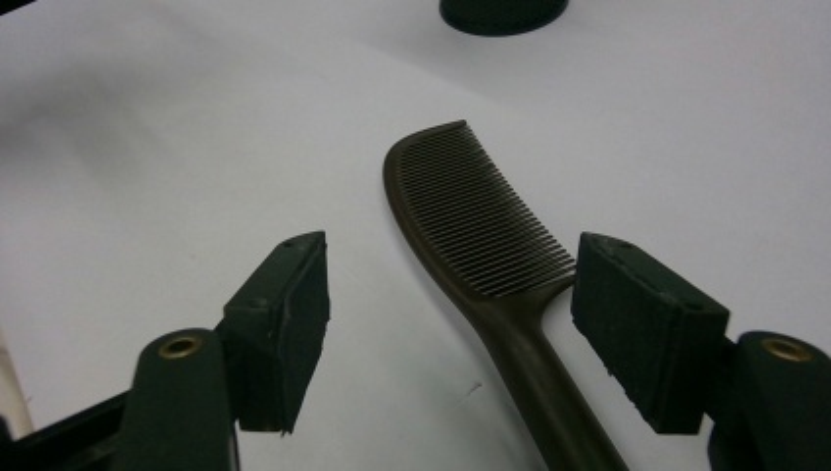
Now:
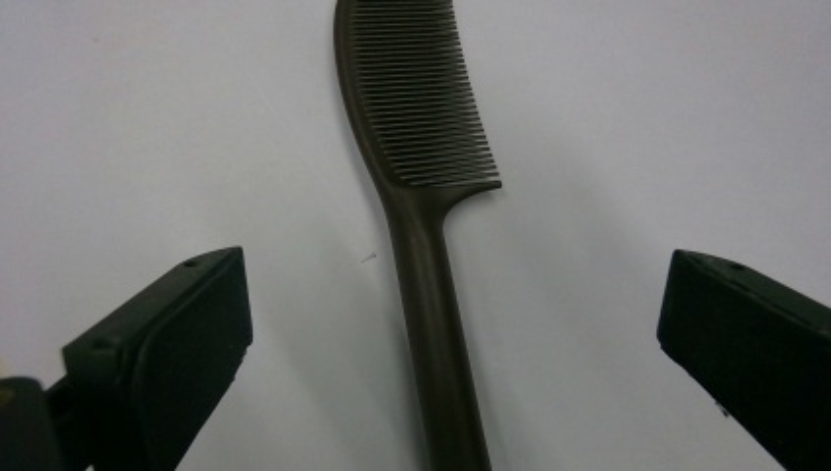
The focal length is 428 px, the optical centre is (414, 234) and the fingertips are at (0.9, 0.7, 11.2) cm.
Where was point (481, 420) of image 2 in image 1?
out of view
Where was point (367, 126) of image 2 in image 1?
[433, 253]
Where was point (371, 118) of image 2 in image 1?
[435, 245]
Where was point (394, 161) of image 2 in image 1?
[472, 281]
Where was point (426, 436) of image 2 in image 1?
out of view
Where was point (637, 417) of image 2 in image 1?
out of view
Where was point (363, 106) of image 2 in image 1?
[424, 237]
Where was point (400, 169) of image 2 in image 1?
[480, 286]
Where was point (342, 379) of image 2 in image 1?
out of view
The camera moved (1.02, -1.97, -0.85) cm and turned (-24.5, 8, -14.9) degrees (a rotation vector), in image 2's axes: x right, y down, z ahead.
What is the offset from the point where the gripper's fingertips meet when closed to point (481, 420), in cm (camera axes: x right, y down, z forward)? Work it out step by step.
Same point in image 1: out of view, so can't triangulate
Depth by eye ~ 14.2 cm
Right of the camera = (x - centre x) * depth / focal length = (481 - 414) * 14.2 / 428 = 2.2 cm
Down from the camera = (y - centre y) * depth / focal length = (420 - 234) * 14.2 / 428 = 6.2 cm
From the fingertips = (right, down, depth) - fingertips = (2.2, 6.2, 14.2) - (0.9, 0.7, 11.2) = (1.3, 5.5, 3.0) cm
Is that point where the fingertips would close? no
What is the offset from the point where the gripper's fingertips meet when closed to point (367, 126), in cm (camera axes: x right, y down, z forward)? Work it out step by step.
Same point in image 1: (433, 253)
Lens distortion: small
With the camera's turn undone = (433, 253) rotated by (24.5, -8, 14.9) degrees = (391, 60)
Parallax in y = 60 - 126 = -66 px
Pixels from centre = 60 - 234 = -174 px
Depth = (focal length * move down - pixels from centre * move ahead) / parallax = (428 * (-1.97) - (-174) * (-0.85)) / (-66) = (-843.16 - 147.9) / (-66) = -991.06 / (-66) = 15.0 cm
Right of the camera = (x - centre x) * depth / focal length = (367 - 414) * 15.0 / 428 = -1.6 cm
Down from the camera = (y - centre y) * depth / focal length = (126 - 234) * 15.0 / 428 = -3.8 cm
From the fingertips = (right, down, depth) - fingertips = (-1.6, -3.8, 15.0) - (0.9, 0.7, 11.2) = (-2.5, -4.5, 3.8) cm
Is that point where the fingertips would close? no
